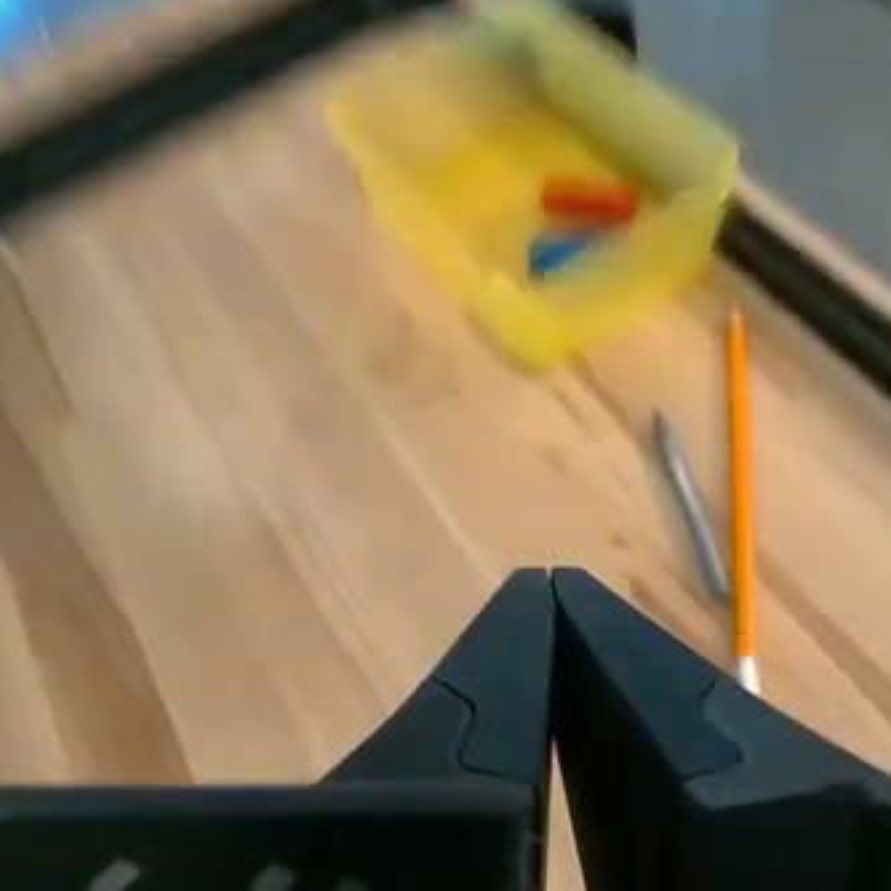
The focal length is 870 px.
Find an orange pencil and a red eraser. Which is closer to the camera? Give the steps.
Orange pencil: pixel (734, 324), depth ≈ 39.9 cm
Red eraser: pixel (593, 201), depth ≈ 44.7 cm
Compare the depths: 39.9 < 44.7
Closer: orange pencil
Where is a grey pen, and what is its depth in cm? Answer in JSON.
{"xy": [668, 452], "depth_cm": 37.1}
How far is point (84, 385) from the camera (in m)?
0.450
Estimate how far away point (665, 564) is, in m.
0.346
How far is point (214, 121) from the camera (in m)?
0.553
